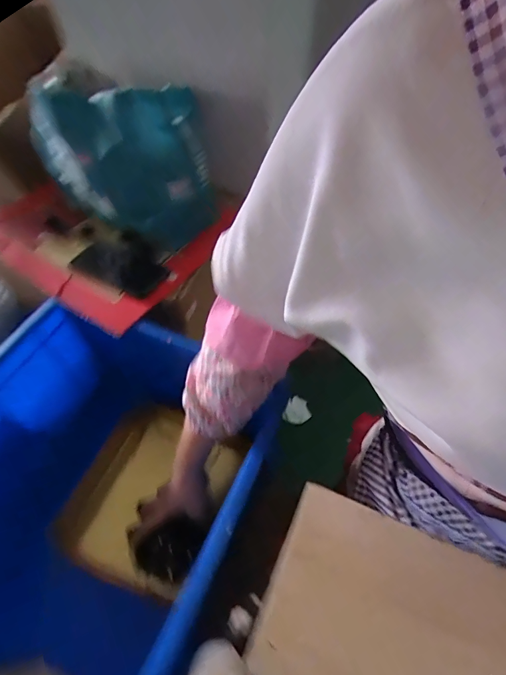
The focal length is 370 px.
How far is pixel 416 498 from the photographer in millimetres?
359

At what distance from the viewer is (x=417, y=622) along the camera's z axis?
281 millimetres

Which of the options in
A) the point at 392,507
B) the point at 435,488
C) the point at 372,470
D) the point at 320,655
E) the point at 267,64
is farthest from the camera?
the point at 267,64

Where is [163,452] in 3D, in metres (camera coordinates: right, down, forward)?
(-0.167, 0.214, 0.686)

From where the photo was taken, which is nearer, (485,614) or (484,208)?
(484,208)

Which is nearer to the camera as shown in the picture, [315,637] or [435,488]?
[315,637]

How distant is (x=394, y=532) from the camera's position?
1.059 ft

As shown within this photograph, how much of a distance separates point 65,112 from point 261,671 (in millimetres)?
695

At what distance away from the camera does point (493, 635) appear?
0.274 meters

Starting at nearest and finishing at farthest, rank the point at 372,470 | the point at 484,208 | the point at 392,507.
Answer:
the point at 484,208 < the point at 392,507 < the point at 372,470

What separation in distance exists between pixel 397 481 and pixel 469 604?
0.116m

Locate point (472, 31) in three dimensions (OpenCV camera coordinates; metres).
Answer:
(0.085, -0.119, 0.143)

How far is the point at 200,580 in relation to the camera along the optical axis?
36.1 centimetres

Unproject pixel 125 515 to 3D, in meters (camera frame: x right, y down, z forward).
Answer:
(-0.224, 0.313, 0.648)

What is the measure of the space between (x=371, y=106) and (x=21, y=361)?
1.883 ft

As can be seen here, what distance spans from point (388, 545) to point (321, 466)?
17.34 inches

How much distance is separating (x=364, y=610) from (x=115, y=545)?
49.8 centimetres

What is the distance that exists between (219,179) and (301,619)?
23.01 inches

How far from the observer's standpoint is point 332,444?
0.752 metres

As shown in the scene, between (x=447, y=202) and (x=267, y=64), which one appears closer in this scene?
(x=447, y=202)

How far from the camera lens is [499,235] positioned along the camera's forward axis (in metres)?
0.169

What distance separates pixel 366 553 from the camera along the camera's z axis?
12.21 inches

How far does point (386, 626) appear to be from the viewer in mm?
279
